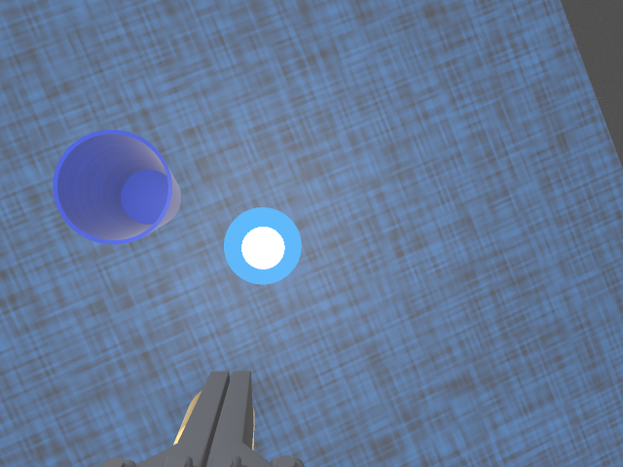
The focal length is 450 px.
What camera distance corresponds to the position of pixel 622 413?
48.8 cm

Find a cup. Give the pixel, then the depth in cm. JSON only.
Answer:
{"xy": [115, 188], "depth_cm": 41.0}

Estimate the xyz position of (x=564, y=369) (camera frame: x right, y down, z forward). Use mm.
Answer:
(270, 145, 480)

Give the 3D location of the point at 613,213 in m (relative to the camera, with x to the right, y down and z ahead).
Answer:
(0.326, -0.022, 0.485)

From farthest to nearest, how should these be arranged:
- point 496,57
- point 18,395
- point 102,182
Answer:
point 496,57, point 18,395, point 102,182

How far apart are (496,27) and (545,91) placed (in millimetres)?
85

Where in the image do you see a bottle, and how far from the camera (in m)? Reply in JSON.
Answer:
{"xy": [262, 245], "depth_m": 0.315}

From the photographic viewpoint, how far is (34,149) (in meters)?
0.42

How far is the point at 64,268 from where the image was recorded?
422 millimetres

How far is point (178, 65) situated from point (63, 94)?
0.360 feet

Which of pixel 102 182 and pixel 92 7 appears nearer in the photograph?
pixel 102 182

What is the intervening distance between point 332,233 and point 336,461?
23.0 centimetres

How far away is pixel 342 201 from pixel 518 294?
21.2 cm

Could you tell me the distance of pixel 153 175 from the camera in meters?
0.43

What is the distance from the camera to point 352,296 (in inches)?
17.86

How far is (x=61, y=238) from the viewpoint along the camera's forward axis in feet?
1.38

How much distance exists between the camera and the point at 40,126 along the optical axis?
16.48 inches

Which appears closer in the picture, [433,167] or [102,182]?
[102,182]

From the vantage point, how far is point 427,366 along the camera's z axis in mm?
463
